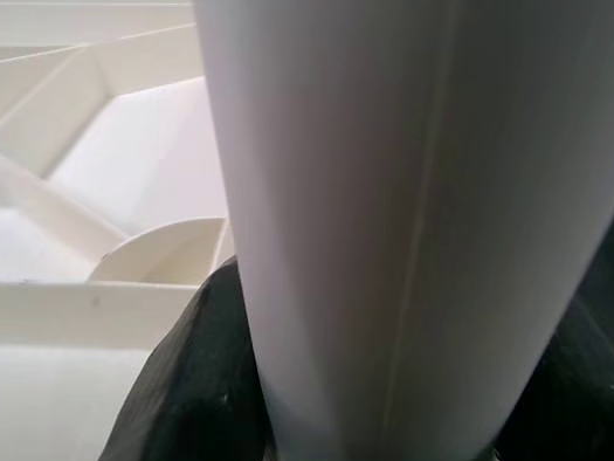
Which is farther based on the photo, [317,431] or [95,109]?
[95,109]

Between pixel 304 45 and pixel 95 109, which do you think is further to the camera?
pixel 95 109

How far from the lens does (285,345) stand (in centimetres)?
5.7

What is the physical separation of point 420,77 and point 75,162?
233 mm

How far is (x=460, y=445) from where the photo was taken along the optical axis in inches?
2.32

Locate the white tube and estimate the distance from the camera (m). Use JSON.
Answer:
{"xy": [421, 167], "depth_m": 0.047}

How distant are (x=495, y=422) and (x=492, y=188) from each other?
3.1 cm

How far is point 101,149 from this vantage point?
9.73 inches

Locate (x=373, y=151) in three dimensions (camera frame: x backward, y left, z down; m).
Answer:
(-0.047, -0.007, -0.008)

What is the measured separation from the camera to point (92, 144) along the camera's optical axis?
250 mm

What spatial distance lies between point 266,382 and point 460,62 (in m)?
0.04

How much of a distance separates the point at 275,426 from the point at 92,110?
10.09 inches

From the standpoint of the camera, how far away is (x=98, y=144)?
9.84 inches

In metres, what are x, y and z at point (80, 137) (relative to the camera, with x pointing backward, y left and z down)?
(-0.256, 0.121, -0.050)

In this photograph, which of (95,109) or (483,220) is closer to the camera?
(483,220)

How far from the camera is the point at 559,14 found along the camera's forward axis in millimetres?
39

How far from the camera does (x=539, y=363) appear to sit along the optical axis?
5.9 cm

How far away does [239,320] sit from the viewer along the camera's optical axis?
0.06 metres
